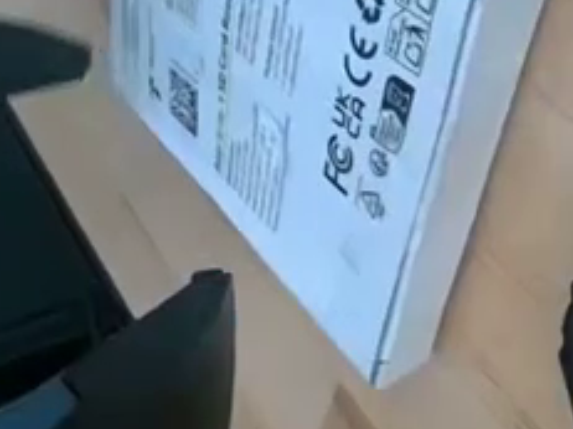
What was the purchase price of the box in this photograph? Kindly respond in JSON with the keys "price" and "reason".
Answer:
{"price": null, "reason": "The purchase price cannot be determined from the photograph."}
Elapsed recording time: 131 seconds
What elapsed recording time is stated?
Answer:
131 seconds.
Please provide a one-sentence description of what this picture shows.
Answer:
A flat white box printed with text and certification symbols rests on a light wooden surface, with dark gripper parts visible near the edges of the view.
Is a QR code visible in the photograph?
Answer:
Yes, it is.
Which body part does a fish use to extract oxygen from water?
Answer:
Its gills.
Tell me the distance between the camera and the packet at (318, 38). Report lengths in millimetres. A rough figure will do. Write numbers in words.
Answer:
One hundred thirteen millimetres
Is the spot at (241, 137) farther from the camera than the spot at (529, 68)? Answer yes or no.
Answer:
Yes
